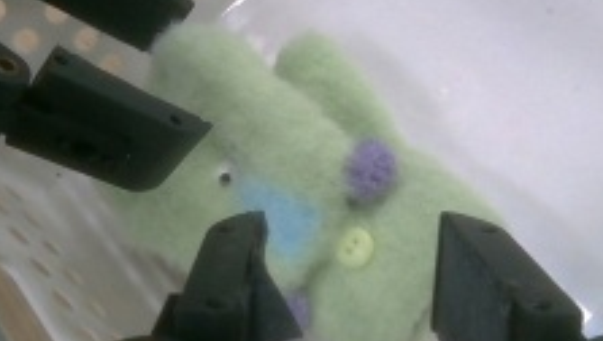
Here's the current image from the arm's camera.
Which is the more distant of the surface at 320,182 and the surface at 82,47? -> The surface at 82,47
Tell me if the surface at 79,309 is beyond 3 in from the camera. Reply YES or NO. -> YES
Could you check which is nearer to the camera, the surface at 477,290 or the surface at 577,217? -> The surface at 477,290
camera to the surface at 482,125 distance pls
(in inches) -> 8.0 in
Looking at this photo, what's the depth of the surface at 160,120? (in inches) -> 5.3 in
